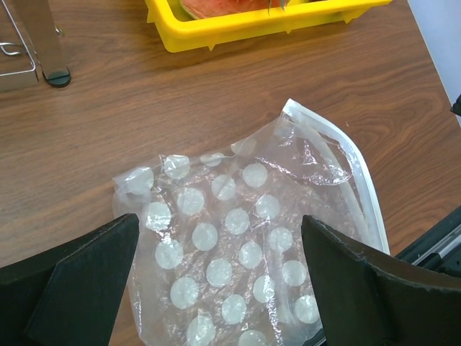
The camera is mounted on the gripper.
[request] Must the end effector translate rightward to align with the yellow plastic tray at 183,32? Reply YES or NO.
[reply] NO.
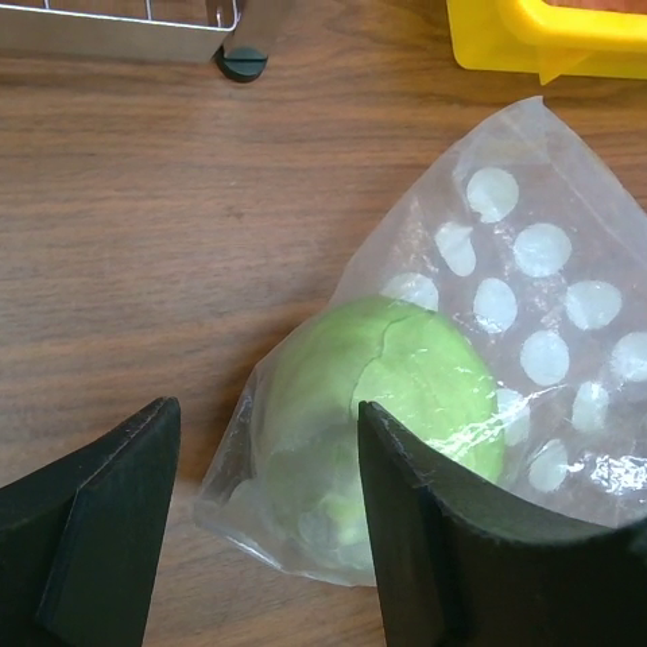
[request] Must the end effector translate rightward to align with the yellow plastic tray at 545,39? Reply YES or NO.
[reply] YES.
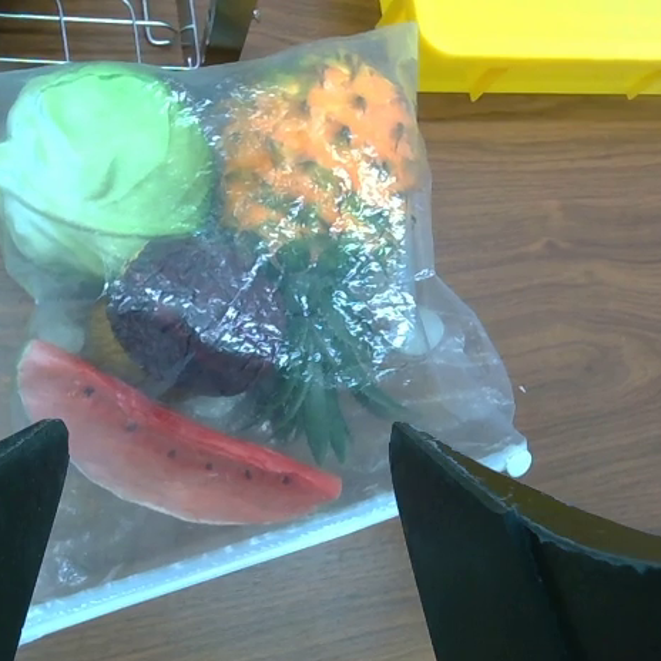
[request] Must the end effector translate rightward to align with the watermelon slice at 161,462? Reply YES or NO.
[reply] NO.
